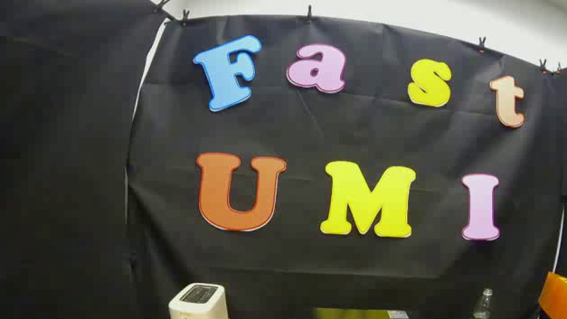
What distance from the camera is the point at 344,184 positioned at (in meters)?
0.946

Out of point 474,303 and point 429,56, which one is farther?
point 429,56

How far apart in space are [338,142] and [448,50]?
674 mm

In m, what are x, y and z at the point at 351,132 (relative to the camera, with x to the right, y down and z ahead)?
(0.230, -0.111, 0.980)

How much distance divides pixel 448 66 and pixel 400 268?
36.16 inches

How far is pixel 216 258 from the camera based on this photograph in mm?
914

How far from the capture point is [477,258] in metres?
0.797

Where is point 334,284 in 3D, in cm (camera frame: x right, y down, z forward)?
(15.9, 46.6, 86.1)

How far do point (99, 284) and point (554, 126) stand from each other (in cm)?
184.1

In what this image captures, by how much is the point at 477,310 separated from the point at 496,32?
137.3cm

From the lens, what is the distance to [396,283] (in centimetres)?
83.2

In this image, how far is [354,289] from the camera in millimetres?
847

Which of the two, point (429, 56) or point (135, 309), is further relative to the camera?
point (429, 56)

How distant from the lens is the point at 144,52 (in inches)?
38.82

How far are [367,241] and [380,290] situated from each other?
0.201m

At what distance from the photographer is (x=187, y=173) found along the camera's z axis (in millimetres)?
978

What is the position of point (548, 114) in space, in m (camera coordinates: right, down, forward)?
(1.072, -0.294, 0.825)

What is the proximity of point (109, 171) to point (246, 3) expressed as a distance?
975mm

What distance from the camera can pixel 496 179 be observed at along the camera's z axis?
0.846 m

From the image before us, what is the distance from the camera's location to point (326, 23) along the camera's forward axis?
1.069m
